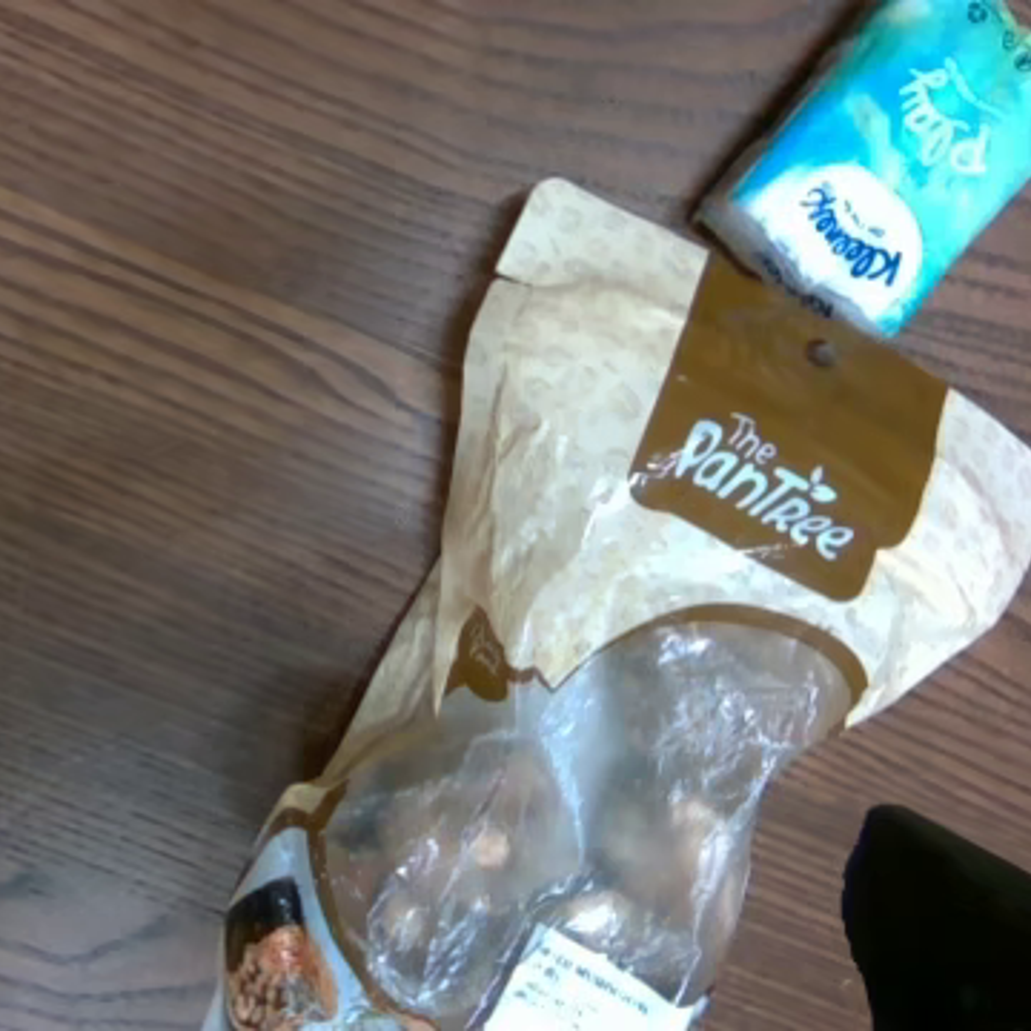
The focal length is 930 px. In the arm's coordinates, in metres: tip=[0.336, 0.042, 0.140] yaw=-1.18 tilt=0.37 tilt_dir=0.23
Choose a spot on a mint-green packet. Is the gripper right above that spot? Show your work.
Mint-green packet: at (946, 101)
Where the gripper would land: (358, 598)
Gap right in the picture ≈ 0.130 m
Gap up in the picture ≈ 0.118 m
Picture right, in the arm's axes = (cos(yaw), sin(yaw)) = (cos(-1.18), sin(-1.18)) = (0.381, -0.925)
Picture up, in the arm's axes = (-sin(yaw), cos(yaw)) = (0.925, 0.381)
Move = gap right · picture right + gap up · picture up = 0.130 · (0.381, -0.925) + 0.118 · (0.925, 0.381) = (0.159, -0.075) m
New position = tip + move = (0.336, 0.042) + (0.159, -0.075) = (0.495, -0.033) m
Distance to move = √(0.159² + (-0.075)²) = 0.176 m
Lined up (within 0.02 m)? 0.176 ≥ 0.02, so no
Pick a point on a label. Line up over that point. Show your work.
Label: at (786, 453)
Where the gripper would land: (358, 598)
Gap right in the picture ≈ 0.093 m
Gap up in the picture ≈ 0.039 m
Picture right, in the arm's axes = (cos(yaw), sin(yaw)) = (cos(-1.18), sin(-1.18)) = (0.381, -0.925)
Picture up, in the arm's axes = (-sin(yaw), cos(yaw)) = (0.925, 0.381)
Move = gap right · picture right + gap up · picture up = 0.093 · (0.381, -0.925) + 0.039 · (0.925, 0.381) = (0.072, -0.071) m
New position = tip + move = (0.336, 0.042) + (0.072, -0.071) = (0.408, -0.029) m
Distance to move = √(0.072² + (-0.071)²) = 0.101 m
Lined up before moving (within 0.02 m)? 0.101 ≥ 0.02, so no
